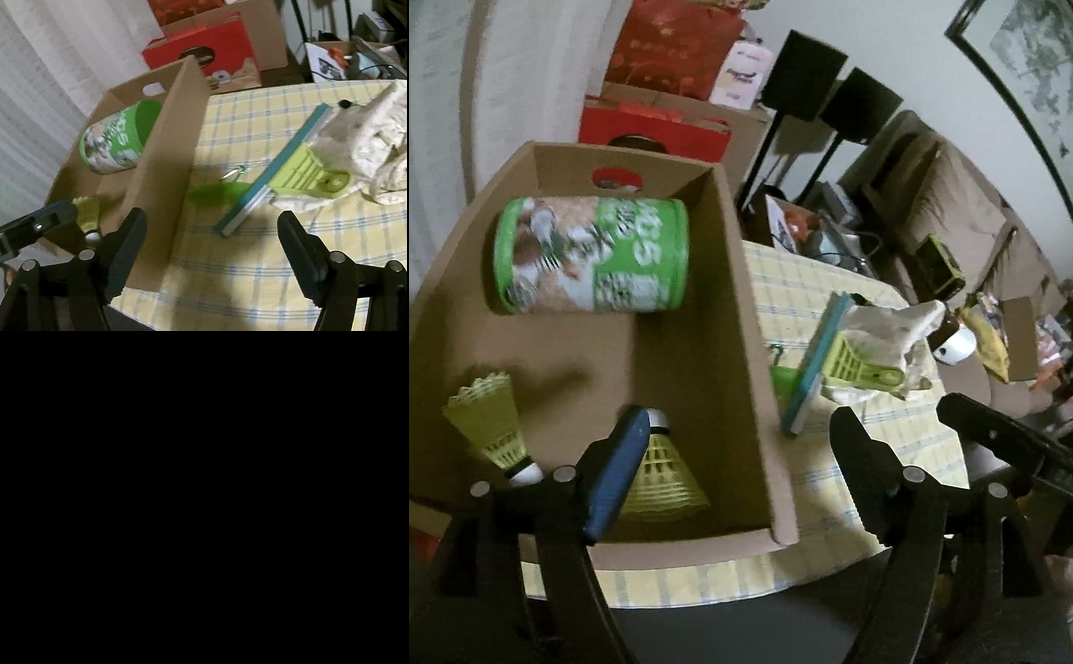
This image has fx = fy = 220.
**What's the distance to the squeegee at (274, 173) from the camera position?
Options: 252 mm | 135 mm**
252 mm

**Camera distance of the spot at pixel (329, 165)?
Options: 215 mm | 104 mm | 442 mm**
215 mm

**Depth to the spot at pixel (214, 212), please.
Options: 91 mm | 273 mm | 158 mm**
273 mm

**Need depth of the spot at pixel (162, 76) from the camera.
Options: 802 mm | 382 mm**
382 mm

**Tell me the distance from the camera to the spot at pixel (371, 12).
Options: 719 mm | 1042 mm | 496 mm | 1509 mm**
496 mm

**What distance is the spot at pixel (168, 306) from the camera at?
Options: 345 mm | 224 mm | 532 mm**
224 mm

